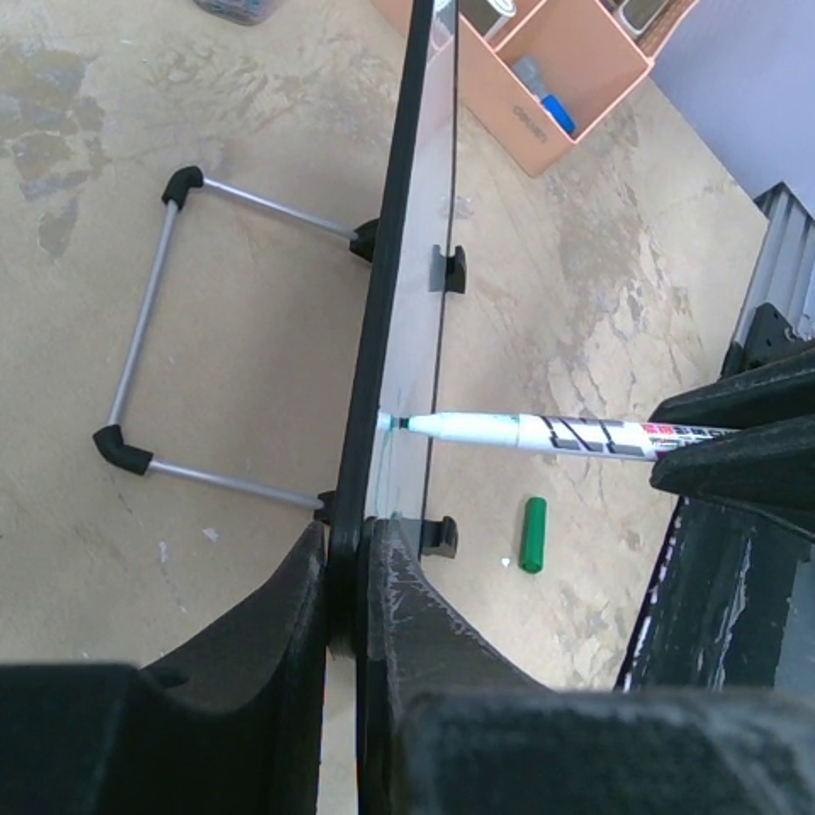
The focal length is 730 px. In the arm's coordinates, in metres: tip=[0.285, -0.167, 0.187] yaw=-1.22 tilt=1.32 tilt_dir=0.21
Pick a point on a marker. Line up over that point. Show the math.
Marker: pixel (544, 433)
Spot straight below the gripper: (153, 644)
Offset right in the image ≈ 0.055 m
Offset up in the image ≈ 0.037 m
Image right, in the arm's axes = (cos(yaw), sin(yaw)) = (cos(-1.22), sin(-1.22)) = (0.344, -0.939)
Image up, in the arm's axes = (-sin(yaw), cos(yaw)) = (0.939, 0.344)
Move = offset right × image right + offset up × image up = 0.055 × (0.344, -0.939) + 0.037 × (0.939, 0.344) = (0.054, -0.039) m
Goal = tip + move = (0.285, -0.167) + (0.054, -0.039) = (0.339, -0.206) m
Distance to move = √(0.054² + (-0.039)²) = 0.067 m
Lined up before moving (within 0.02 m)? 0.067 ≥ 0.02, so no
